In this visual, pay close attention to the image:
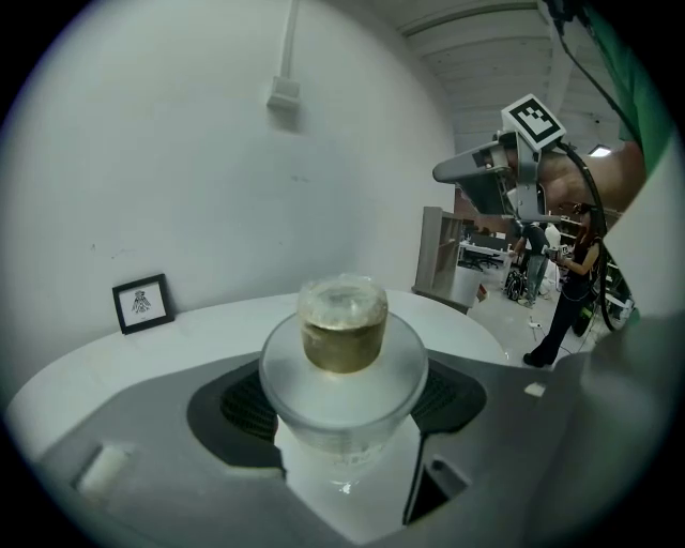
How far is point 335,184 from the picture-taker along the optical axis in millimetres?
538

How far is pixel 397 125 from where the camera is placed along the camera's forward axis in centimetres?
67.9

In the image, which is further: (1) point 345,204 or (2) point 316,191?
(1) point 345,204

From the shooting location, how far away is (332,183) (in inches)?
20.73

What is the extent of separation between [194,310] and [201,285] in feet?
0.231

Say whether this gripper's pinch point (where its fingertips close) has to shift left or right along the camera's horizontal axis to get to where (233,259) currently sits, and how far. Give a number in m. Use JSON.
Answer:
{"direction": "left", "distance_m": 0.299}

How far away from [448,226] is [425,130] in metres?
0.797

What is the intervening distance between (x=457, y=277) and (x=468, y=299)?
0.477m

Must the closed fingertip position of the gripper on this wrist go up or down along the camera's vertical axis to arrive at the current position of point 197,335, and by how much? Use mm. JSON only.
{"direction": "down", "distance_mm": 80}

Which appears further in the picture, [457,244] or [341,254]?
[457,244]

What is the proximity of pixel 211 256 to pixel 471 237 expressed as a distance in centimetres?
450.4

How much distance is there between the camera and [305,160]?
0.441m

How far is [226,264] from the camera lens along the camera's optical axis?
37.2 cm

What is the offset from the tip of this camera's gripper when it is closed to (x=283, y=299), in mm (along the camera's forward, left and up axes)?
(306, 169, -20)

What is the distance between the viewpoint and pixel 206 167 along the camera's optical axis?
277mm

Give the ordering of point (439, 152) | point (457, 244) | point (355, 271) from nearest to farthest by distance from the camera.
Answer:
1. point (355, 271)
2. point (439, 152)
3. point (457, 244)

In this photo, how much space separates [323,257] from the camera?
0.580m

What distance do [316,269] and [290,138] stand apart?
17.08 inches

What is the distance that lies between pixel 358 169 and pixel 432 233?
756mm

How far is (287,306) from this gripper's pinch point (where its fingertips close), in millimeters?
315

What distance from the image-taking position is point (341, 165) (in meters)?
0.532

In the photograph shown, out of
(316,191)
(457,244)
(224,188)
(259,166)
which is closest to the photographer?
(224,188)

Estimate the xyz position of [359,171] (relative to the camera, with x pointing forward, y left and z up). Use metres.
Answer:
(0.592, -0.065, 0.408)

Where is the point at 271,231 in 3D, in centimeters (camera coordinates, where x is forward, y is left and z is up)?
(43.5, 20.7, 11.6)

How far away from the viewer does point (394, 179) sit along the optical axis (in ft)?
2.485

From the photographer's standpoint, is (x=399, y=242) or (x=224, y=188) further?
(x=399, y=242)

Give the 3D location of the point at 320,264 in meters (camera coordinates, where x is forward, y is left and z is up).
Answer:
(0.578, 0.082, 0.026)
